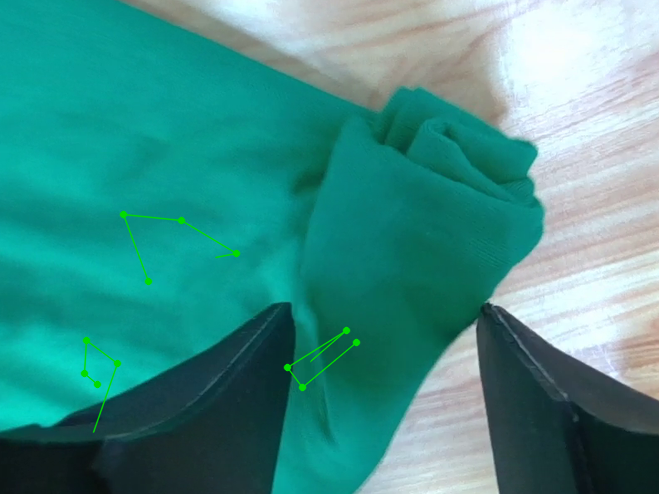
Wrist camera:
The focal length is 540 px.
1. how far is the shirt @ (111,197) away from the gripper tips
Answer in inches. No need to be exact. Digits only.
3
